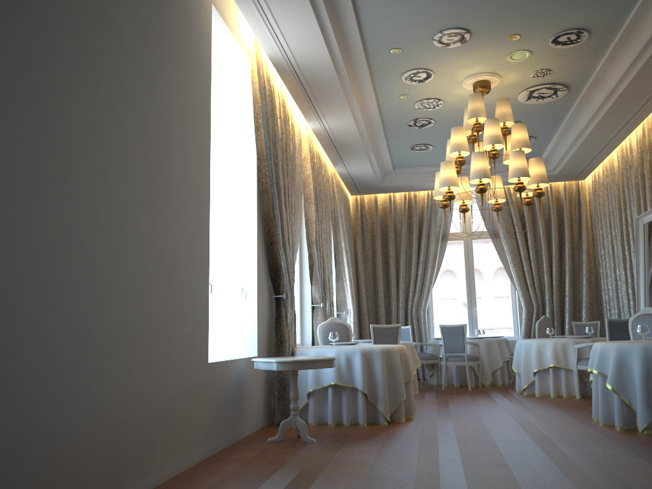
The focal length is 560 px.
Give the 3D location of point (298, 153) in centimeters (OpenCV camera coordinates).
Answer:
(-39, -132, 813)

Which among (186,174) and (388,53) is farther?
(388,53)

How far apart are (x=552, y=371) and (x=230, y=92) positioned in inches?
236

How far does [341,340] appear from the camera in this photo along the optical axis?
26.3 feet

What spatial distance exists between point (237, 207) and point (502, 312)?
1397 centimetres

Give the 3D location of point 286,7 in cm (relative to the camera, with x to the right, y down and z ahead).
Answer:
(-38, -225, 538)

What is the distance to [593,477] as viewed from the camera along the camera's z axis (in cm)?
377

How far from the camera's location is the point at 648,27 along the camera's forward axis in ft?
20.2

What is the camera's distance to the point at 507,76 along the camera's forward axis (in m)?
7.51

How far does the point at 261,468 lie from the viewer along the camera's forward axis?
4.22 m

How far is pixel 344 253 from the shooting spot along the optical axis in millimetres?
11001

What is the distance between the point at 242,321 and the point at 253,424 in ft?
3.54

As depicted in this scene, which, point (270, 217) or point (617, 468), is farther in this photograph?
point (270, 217)

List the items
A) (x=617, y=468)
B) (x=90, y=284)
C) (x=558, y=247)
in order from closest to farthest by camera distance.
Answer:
(x=90, y=284) < (x=617, y=468) < (x=558, y=247)

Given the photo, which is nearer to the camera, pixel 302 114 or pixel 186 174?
pixel 186 174

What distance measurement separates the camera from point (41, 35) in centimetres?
285

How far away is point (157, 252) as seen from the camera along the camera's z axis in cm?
396

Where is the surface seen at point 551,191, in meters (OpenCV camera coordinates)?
(4.78, -1.11, 11.98)

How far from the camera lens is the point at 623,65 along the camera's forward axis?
703 cm

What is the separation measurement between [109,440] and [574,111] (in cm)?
803

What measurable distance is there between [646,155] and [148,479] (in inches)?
331

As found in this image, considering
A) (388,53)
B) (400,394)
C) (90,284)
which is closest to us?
(90,284)

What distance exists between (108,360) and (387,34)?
4.77 metres
